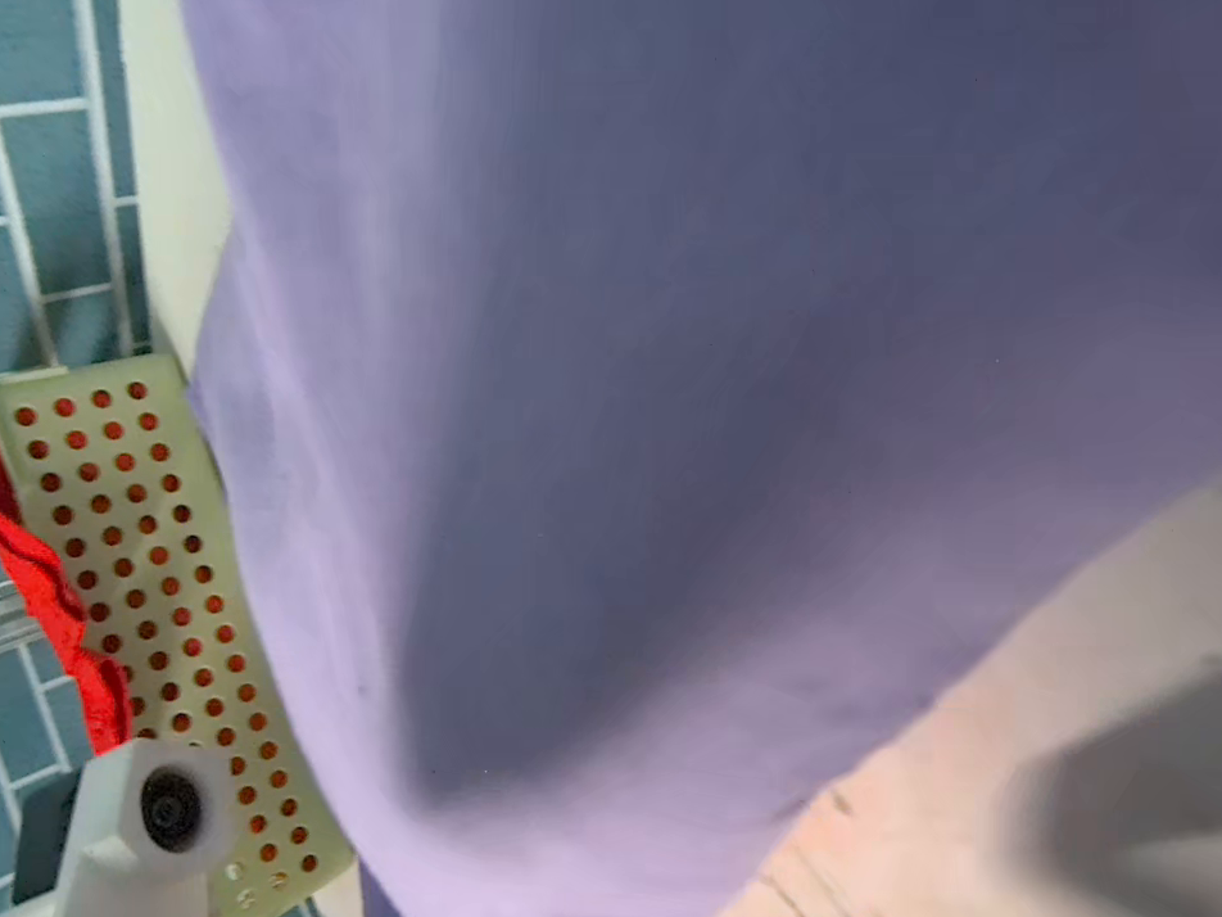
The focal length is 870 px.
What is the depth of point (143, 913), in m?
0.19
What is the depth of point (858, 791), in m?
0.12
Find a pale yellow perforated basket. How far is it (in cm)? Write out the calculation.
Position in the image: (121, 500)
Edge pixels: (72, 370), (279, 915)
Size in the image = sqrt((279 - 72)^2 + (915 - 370)^2) = 583 px
Actual size ≈ 26.4 cm
Distance = focal length * actual size / size in the image = 870 * 26.4 / 583 = 39.4 cm
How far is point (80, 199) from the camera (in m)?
0.42
